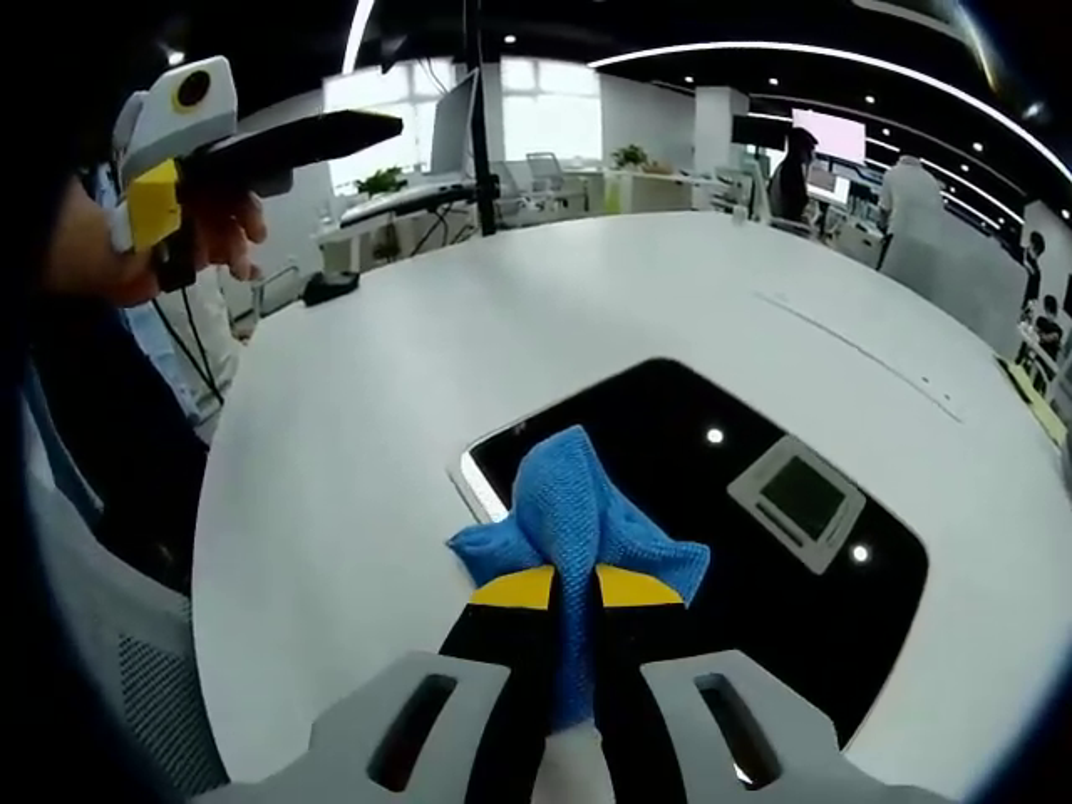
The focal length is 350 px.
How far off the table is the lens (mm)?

139

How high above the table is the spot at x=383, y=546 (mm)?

0

